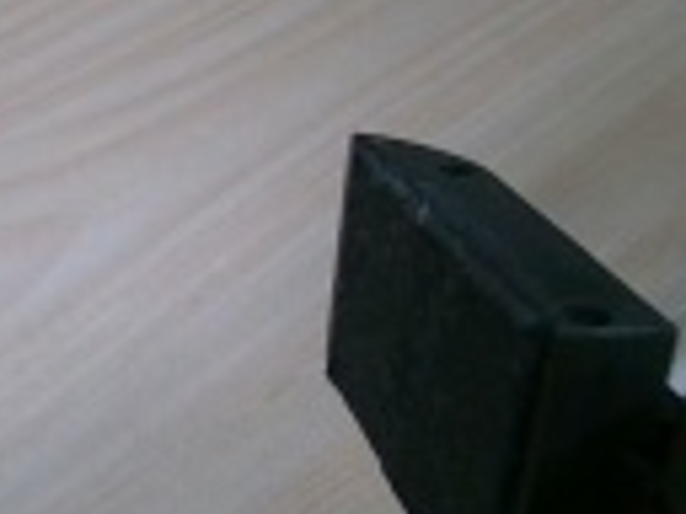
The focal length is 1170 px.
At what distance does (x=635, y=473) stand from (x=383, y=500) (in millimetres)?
151

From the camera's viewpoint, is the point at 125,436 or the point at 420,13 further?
the point at 420,13

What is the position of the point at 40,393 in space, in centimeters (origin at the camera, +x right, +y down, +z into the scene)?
(-6.0, 2.8, 22.9)

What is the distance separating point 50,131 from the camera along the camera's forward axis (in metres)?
0.269

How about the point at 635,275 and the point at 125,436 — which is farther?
the point at 635,275

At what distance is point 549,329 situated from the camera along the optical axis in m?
0.085

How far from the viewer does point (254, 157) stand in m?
0.279

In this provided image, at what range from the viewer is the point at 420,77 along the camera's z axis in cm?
30.7

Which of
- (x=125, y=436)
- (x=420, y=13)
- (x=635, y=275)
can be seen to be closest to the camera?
(x=125, y=436)

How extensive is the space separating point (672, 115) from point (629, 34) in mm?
29

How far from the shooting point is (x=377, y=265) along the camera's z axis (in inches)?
4.45

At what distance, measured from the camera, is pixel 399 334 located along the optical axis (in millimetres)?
106

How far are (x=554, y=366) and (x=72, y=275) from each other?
17.7 cm

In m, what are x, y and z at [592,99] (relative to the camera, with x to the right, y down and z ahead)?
(0.059, -0.040, 0.316)

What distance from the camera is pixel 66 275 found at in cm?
24.7

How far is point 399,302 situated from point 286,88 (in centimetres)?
19.6

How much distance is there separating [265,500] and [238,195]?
7.5 cm

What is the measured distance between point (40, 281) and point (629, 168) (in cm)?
14.5

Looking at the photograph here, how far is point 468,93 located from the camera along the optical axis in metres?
0.307

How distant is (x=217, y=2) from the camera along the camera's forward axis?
308 millimetres

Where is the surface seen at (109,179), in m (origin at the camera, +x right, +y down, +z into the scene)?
(-0.053, -0.018, 0.265)

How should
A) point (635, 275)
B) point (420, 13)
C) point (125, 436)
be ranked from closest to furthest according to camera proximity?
point (125, 436), point (635, 275), point (420, 13)

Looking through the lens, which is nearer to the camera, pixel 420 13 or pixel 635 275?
pixel 635 275
